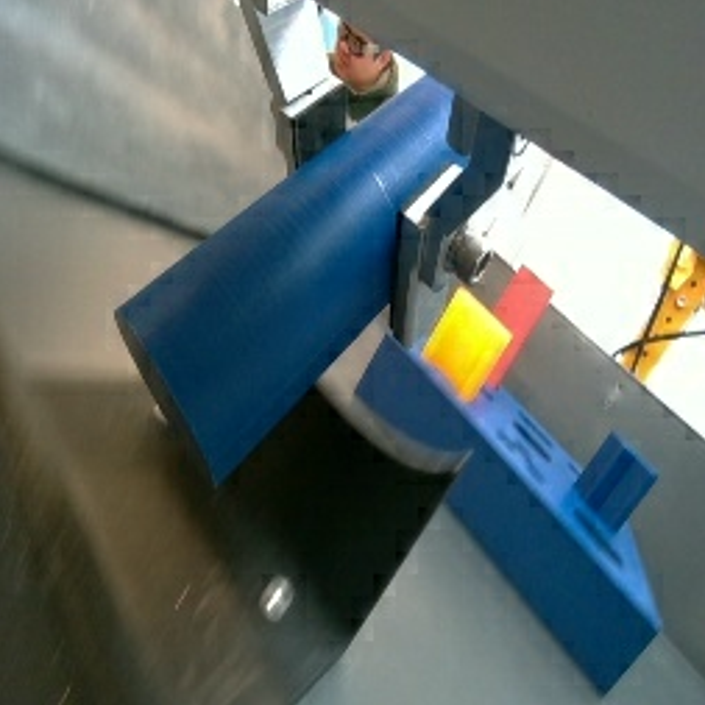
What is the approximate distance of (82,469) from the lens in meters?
0.139

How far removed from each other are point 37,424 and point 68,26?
24.5 cm

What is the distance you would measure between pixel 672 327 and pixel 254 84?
1.739 ft

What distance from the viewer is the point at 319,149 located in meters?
0.132

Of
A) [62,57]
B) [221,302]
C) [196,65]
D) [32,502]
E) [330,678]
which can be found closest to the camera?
[221,302]

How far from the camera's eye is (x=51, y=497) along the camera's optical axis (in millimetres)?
129

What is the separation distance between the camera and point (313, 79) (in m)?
0.131

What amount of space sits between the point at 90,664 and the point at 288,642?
6.0cm

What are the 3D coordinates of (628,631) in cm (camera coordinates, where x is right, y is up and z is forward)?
(17.1, -13.0, 27.2)

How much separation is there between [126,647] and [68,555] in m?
0.027

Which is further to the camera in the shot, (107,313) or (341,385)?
(341,385)

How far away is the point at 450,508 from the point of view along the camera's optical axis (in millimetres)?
324

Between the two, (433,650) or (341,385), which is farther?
(341,385)

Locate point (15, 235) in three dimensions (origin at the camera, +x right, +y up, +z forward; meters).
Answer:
(-0.167, 0.044, 0.210)

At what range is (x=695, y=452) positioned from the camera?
1.543ft

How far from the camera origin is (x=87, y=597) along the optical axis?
0.117 metres

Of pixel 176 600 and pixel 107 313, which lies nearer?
pixel 176 600

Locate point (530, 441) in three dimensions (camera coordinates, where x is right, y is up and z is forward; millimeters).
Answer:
(163, -61, 401)

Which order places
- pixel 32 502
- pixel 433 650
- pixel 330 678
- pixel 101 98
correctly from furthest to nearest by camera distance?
pixel 101 98 → pixel 433 650 → pixel 330 678 → pixel 32 502

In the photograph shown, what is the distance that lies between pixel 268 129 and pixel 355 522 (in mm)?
389

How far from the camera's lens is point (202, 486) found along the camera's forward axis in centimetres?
16.8

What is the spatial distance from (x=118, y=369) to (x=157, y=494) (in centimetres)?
6.2

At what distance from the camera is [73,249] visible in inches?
9.25
